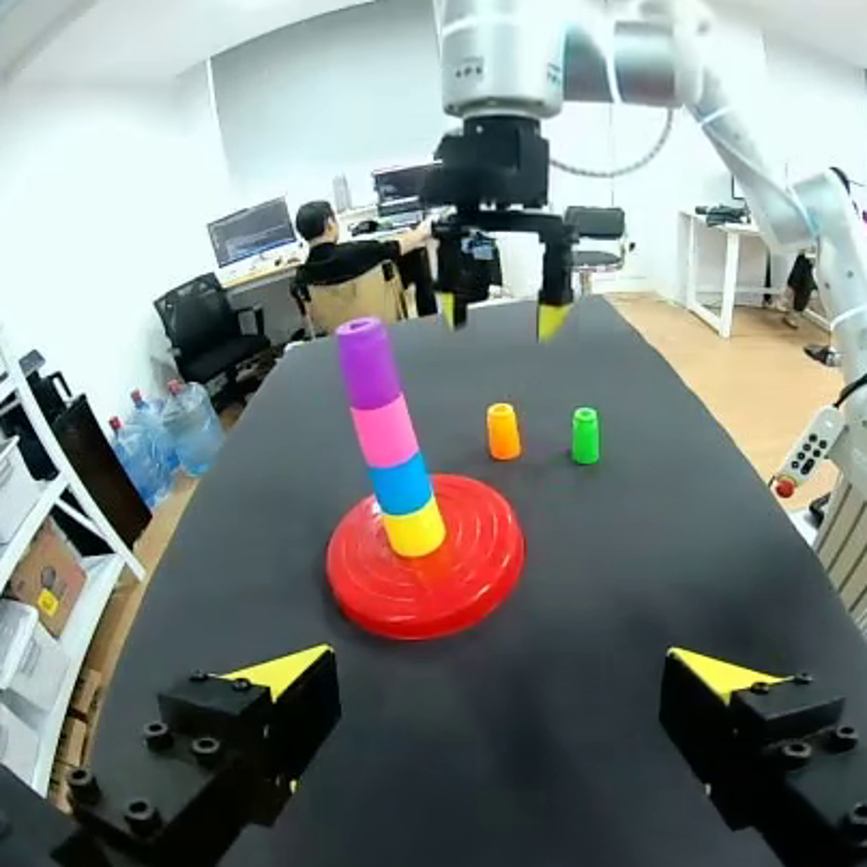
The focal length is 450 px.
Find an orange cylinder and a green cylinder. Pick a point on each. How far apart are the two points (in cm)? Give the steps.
Orange cylinder: at (503, 428), depth ≈ 46.6 cm
Green cylinder: at (586, 432), depth ≈ 44.3 cm
Difference in the image plane ≈ 8.3 cm
Depth difference = 46.6 - 44.3 = 2.3 cm
Straight-line distance = √(difference in the image plane² + depth difference²) = √(8.3² + 2.3²) = 8.6 cm
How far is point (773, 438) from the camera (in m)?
1.706
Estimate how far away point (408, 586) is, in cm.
33.9
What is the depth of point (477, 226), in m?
0.326
